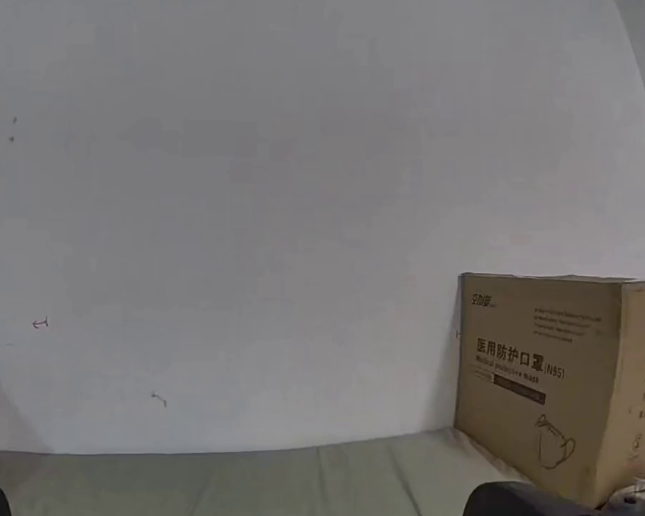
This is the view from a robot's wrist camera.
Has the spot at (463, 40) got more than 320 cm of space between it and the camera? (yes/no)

No.

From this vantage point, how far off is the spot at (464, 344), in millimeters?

1238 mm.

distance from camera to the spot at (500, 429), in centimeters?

102 cm.

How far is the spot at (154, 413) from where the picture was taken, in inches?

39 in.

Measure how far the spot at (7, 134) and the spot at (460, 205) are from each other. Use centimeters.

138 cm.

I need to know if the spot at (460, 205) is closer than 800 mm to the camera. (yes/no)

No.

